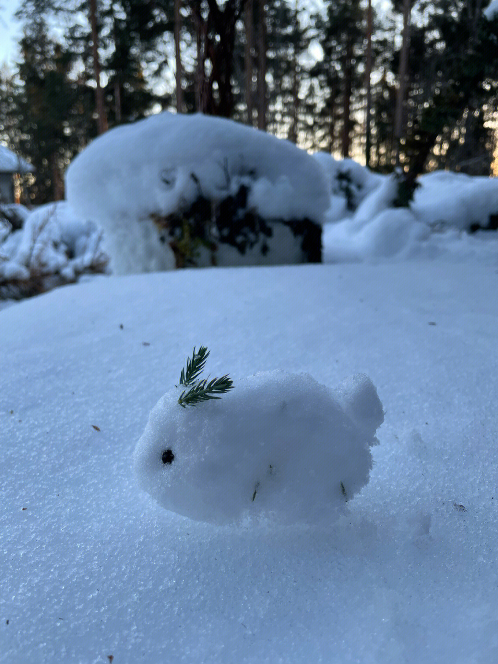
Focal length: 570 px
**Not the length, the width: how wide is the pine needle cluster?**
roughly 28 mm

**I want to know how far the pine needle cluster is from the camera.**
roughly 293 mm

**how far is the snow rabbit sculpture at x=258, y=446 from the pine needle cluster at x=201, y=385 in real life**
roughly 43 mm

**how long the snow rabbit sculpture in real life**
roughly 126 mm

